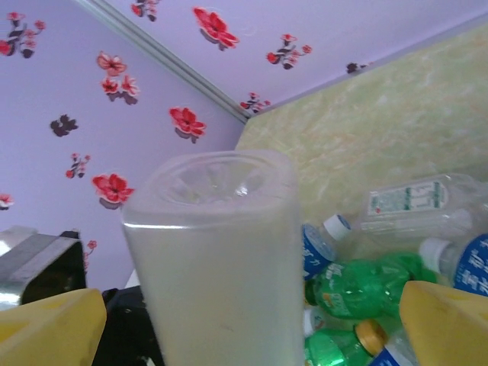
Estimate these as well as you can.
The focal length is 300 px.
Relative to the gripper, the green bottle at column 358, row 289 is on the right.
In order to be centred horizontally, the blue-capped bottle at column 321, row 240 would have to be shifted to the left.
